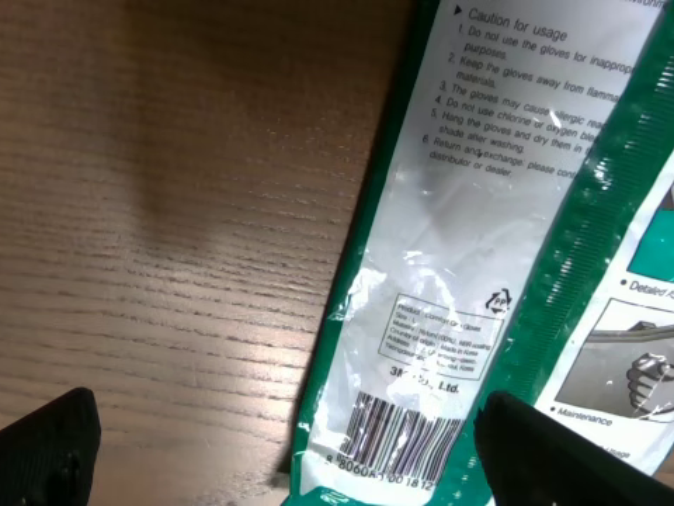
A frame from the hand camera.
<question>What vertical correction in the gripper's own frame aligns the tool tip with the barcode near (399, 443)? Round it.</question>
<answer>down 6 cm</answer>
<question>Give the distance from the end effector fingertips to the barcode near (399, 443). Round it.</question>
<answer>~8 cm</answer>
